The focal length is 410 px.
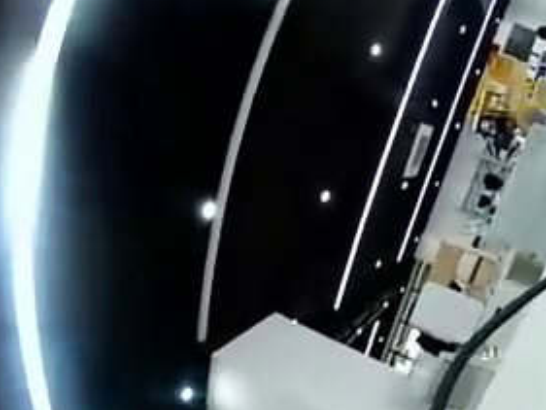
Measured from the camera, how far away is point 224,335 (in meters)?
3.751

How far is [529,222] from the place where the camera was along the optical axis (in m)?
1.213

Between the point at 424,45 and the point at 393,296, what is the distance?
316.6cm

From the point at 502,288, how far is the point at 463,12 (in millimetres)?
4344

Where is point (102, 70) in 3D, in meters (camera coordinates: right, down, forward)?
(-1.008, -0.759, 2.093)

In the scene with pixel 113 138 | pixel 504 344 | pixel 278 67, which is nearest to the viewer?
pixel 504 344

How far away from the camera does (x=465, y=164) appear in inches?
180.38

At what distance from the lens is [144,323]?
293.2 centimetres

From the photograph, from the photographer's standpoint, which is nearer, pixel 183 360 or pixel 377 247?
pixel 183 360

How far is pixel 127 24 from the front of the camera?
6.845 feet

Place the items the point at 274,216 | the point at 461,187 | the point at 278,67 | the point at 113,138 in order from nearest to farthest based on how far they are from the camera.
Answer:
1. the point at 113,138
2. the point at 278,67
3. the point at 274,216
4. the point at 461,187

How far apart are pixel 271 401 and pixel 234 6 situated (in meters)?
2.829

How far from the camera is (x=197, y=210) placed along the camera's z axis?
10.300 feet

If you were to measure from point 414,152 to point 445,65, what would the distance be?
137.0 centimetres

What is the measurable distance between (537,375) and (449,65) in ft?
17.380

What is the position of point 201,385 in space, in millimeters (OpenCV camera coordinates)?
(-739, 1568, 3463)

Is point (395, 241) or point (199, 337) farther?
point (395, 241)

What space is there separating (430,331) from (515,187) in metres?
1.285

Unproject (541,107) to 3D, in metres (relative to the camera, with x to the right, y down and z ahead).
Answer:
(1.545, -0.660, 2.050)

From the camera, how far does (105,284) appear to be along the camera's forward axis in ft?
8.476

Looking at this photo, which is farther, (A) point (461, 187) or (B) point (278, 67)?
(A) point (461, 187)

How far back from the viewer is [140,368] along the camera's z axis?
295.5cm

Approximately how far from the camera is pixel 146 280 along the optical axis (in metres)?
2.880
